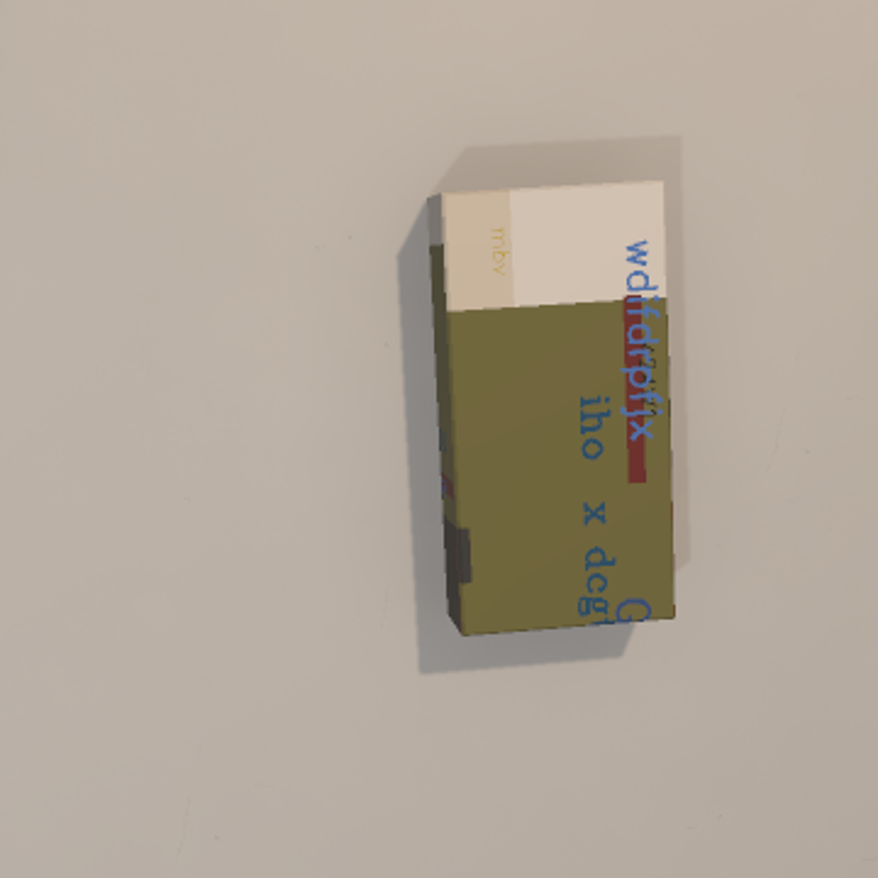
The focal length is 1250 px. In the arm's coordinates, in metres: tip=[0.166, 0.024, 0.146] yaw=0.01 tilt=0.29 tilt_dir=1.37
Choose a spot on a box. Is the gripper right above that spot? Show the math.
Box: pixel (554, 406)
Going straight down, the gripper lands at: (291, 444)
Offset right in the picture ≈ 0.068 m
Offset up in the picture ≈ 0.011 m
Picture right, in the arm's axes = (cos(yaw), sin(yaw)) = (cos(0.01), sin(0.01)) = (1.000, 0.010)
Picture up, in the arm's axes = (-sin(yaw), cos(yaw)) = (-0.010, 1.000)
Move = offset right × picture right + offset up × picture up = 0.068 × (1.000, 0.010) + 0.011 × (-0.010, 1.000) = (0.068, 0.012) m
New position = tip + move = (0.166, 0.024) + (0.068, 0.012) = (0.234, 0.036) m
Distance to move = √(0.068² + 0.012²) = 0.069 m
Lined up (within 0.02 m)? 0.069 ≥ 0.02, so no
